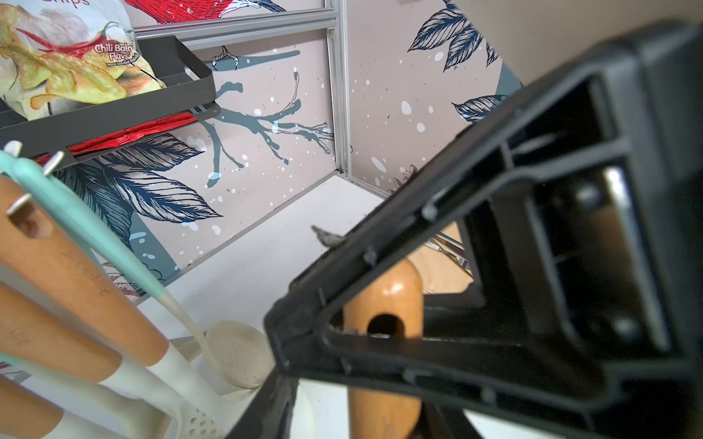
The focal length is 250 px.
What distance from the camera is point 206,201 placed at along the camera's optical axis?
1.996 ft

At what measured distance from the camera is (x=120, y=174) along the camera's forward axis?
0.467 m

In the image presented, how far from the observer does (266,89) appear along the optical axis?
0.625 meters

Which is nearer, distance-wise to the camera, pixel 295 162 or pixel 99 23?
pixel 99 23

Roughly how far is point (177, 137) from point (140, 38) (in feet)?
0.614

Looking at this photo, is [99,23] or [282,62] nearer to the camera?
[99,23]

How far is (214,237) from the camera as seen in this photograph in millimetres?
652

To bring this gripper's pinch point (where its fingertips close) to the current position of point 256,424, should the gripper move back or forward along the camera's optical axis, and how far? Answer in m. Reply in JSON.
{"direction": "back", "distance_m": 0.035}

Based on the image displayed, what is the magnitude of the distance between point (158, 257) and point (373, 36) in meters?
0.711

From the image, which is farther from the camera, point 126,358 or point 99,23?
point 99,23

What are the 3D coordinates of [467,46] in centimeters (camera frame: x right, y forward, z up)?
(23.7, 49.8, 31.7)

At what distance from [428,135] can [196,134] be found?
55.3 cm

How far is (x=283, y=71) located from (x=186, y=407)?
2.156ft

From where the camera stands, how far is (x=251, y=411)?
64mm

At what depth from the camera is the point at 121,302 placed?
135mm

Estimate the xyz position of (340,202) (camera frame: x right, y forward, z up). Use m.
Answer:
(-0.029, 0.743, 0.033)

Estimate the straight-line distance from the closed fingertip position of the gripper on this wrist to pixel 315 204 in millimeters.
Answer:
655

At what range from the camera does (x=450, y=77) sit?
1.788 feet

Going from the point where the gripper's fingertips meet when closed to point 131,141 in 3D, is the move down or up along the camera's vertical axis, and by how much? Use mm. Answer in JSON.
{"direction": "up", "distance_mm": 142}

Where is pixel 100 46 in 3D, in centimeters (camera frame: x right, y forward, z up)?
(-29.6, 29.2, 18.7)

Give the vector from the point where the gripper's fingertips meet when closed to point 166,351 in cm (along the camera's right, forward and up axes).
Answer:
(-12.1, 6.7, -3.4)

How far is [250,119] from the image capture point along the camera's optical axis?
2.048ft

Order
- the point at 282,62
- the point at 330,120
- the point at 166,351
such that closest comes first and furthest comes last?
the point at 166,351
the point at 282,62
the point at 330,120

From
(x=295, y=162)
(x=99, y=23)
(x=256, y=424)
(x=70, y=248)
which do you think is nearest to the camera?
(x=256, y=424)

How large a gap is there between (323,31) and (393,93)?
0.806 ft

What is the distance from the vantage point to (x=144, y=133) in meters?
0.333

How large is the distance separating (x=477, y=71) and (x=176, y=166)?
2.173 ft
